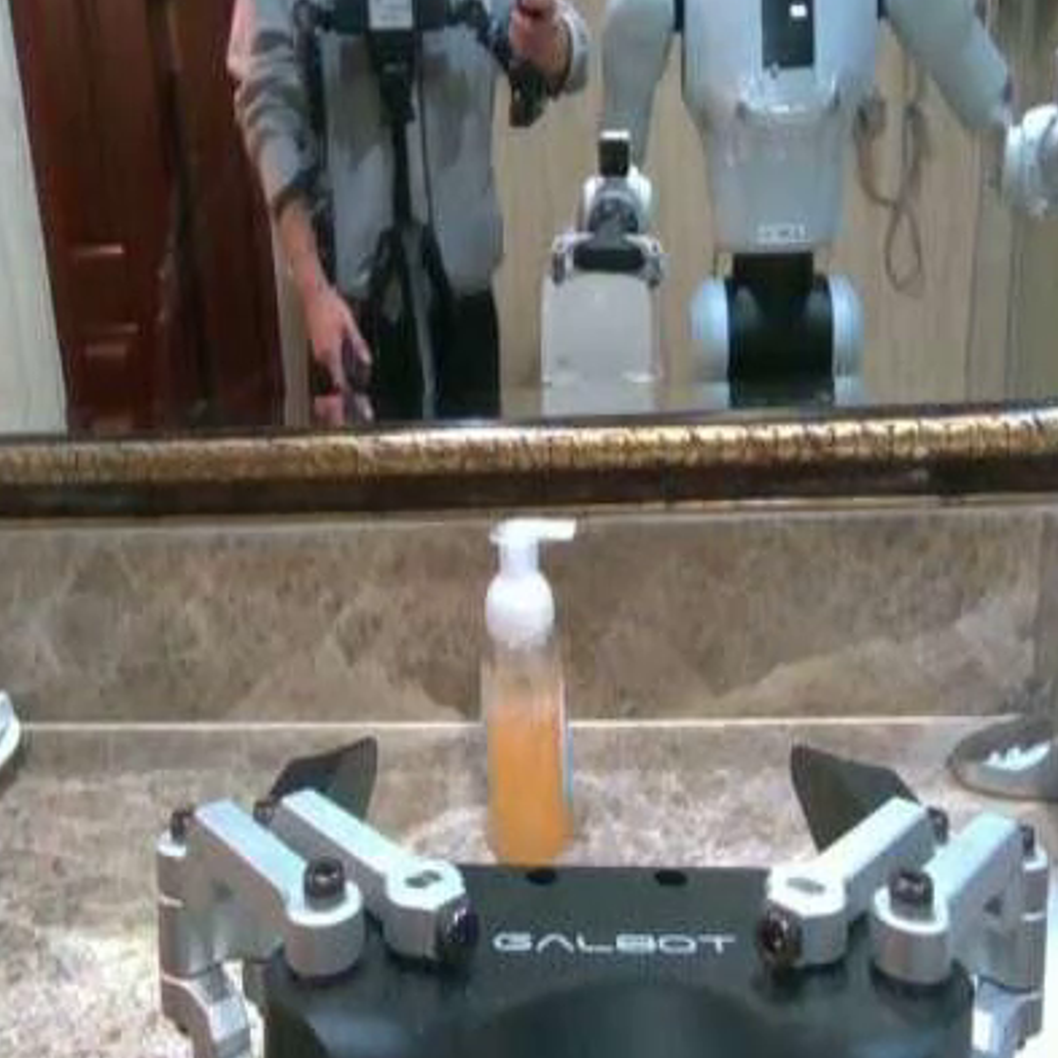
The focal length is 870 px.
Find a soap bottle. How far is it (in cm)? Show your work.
Position in the image: (520, 671)
Edge pixels: (483, 692), (563, 693)
Size in pixels = sqrt((563 - 483)^2 + (693 - 692)^2) = 80 px
Actual size ≈ 4.0 cm
Distance = focal length * actual size / size in pixels = 870 * 4.0 / 80 = 43.5 cm
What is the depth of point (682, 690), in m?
0.52
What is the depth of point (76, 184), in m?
1.52
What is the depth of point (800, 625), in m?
0.51
